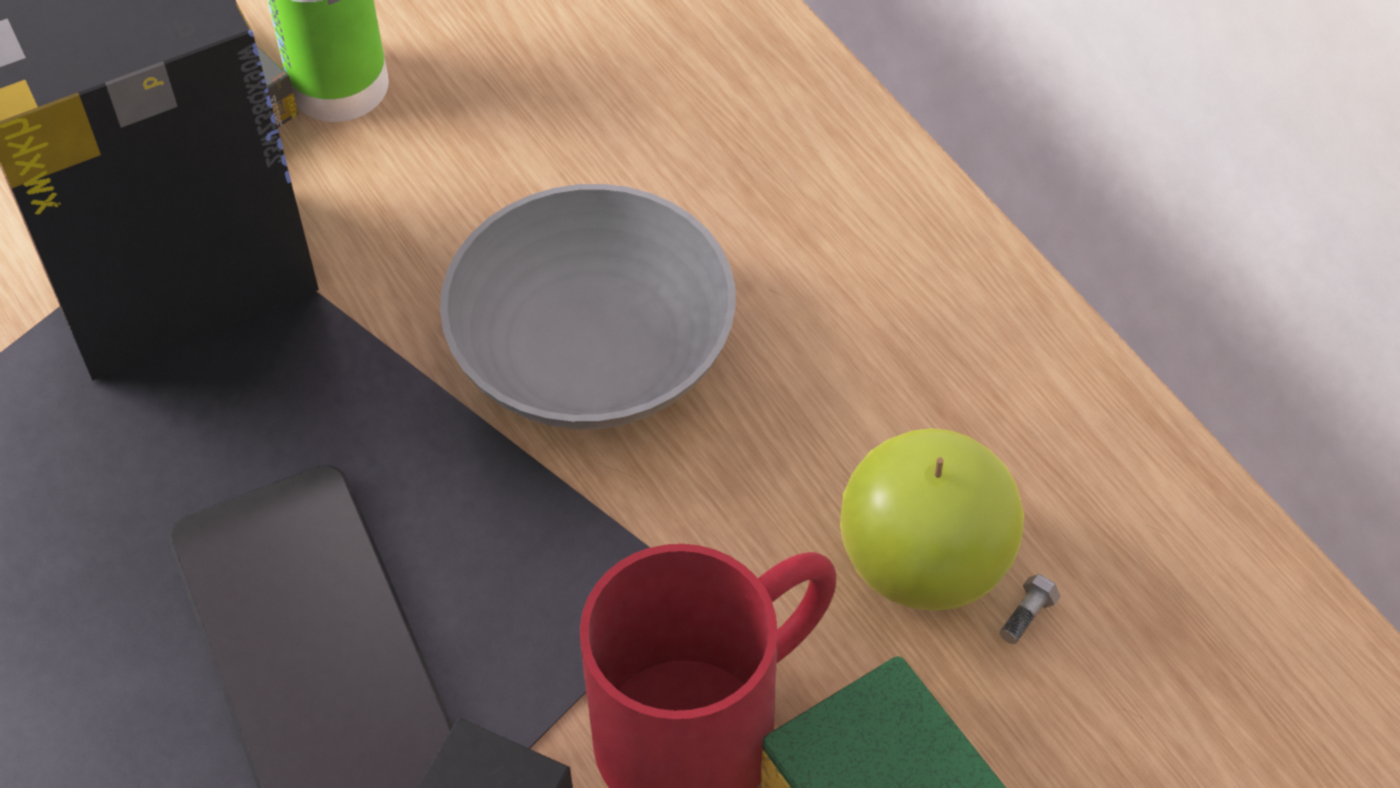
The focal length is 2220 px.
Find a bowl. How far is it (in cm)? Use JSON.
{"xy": [588, 305], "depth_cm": 93.2}
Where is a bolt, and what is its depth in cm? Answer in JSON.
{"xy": [1030, 606], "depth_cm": 84.2}
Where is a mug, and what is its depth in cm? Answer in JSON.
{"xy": [690, 659], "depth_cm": 83.7}
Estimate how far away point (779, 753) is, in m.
0.78
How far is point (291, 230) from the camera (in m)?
0.90
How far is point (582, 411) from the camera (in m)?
0.90
